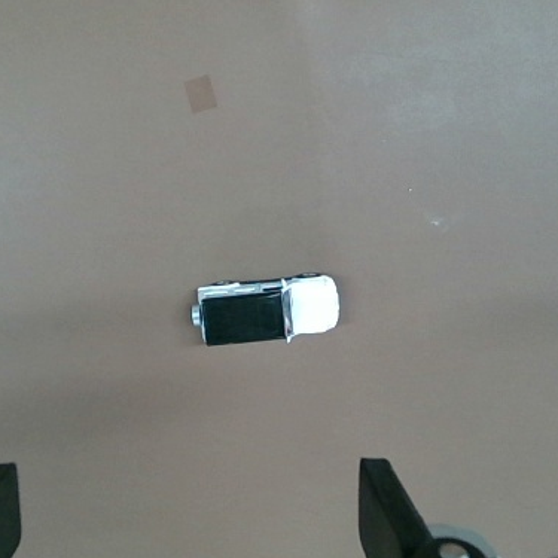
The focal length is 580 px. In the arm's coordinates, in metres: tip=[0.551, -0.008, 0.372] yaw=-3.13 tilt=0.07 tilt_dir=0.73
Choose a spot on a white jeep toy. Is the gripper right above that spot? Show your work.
White jeep toy: pixel (265, 311)
Where the gripper would land: (237, 269)
Gap right in the picture ≈ 0.025 m
Gap up in the picture ≈ -0.031 m
Picture right, in the arm's axes = (cos(yaw), sin(yaw)) = (cos(-3.13), sin(-3.13)) = (-1.000, -0.012)
Picture up, in the arm's axes = (-sin(yaw), cos(yaw)) = (0.012, -1.000)
Move = gap right · picture right + gap up · picture up = 0.025 · (-1.000, -0.012) + (-0.031) · (0.012, -1.000) = (-0.025, 0.031) m
New position = tip + move = (0.551, -0.008) + (-0.025, 0.031) = (0.526, 0.023) m
Length of the move = √((-0.025)² + 0.031²) = 0.040 m
Lined up (within 0.02 m)? 0.040 ≥ 0.02, so no
